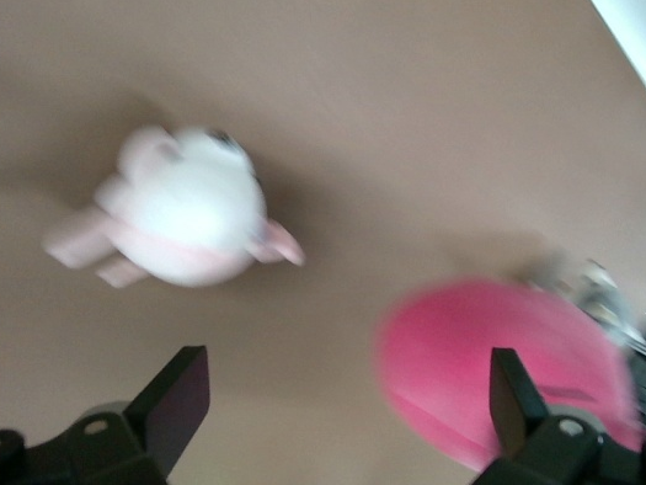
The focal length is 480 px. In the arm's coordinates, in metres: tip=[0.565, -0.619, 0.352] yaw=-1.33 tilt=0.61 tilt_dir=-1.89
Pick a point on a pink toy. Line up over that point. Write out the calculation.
Pink toy: at (182, 213)
Where the gripper would land: (213, 192)
Offset right in the image ≈ -0.021 m
Offset up in the image ≈ -0.010 m
Image right, in the arm's axes = (cos(yaw), sin(yaw)) = (cos(-1.33), sin(-1.33)) = (0.238, -0.971)
Image up, in the arm's axes = (-sin(yaw), cos(yaw)) = (0.971, 0.238)
Move = offset right * image right + offset up * image up = -0.021 * (0.238, -0.971) + (-0.010) * (0.971, 0.238) = (-0.015, 0.018) m
Target = tip + move = (0.565, -0.619) + (-0.015, 0.018) = (0.550, -0.601) m
Length of the move = sqrt((-0.015)^2 + 0.018^2) = 0.023 m
Lined up to begin with (within 0.02 m)? 0.023 >= 0.02, so no
